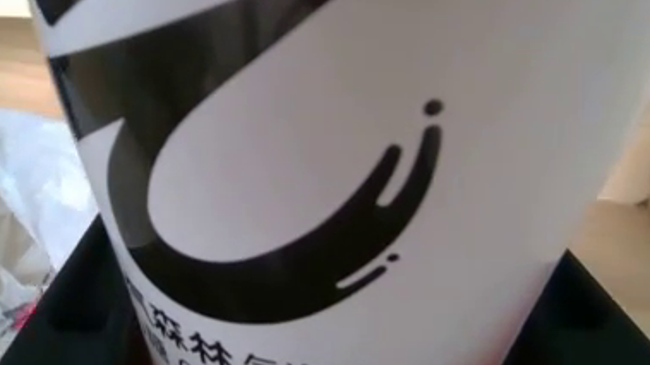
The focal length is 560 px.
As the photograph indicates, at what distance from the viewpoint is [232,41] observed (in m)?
0.049

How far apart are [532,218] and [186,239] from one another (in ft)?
0.123

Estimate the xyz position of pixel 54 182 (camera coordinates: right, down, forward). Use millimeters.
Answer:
(-172, 0, 344)

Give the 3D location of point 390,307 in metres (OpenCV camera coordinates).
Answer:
(0.007, 0.014, 0.065)

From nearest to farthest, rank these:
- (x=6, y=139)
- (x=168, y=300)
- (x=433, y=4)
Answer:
(x=433, y=4) < (x=168, y=300) < (x=6, y=139)

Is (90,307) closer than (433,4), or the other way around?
(433,4)

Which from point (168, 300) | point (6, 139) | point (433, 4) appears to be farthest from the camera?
point (6, 139)

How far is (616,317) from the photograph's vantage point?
86mm

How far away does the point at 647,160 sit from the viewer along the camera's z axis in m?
0.450

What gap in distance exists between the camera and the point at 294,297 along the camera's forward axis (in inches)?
2.49

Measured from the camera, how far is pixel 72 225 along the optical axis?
0.348 meters

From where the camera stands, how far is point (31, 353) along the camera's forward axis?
0.235 ft

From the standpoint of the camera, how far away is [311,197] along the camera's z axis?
5.7cm

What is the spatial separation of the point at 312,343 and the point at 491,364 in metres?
0.028

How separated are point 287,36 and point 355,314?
33 millimetres

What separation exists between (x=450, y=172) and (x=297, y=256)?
0.059ft

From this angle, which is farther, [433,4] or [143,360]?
[143,360]

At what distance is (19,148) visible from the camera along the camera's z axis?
0.335 m

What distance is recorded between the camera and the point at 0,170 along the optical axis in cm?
33.4

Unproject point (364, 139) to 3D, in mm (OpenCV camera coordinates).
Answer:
(4, -4, 54)

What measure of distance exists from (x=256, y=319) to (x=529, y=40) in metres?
0.041

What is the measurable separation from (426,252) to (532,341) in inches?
1.25

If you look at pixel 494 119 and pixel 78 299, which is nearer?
pixel 494 119
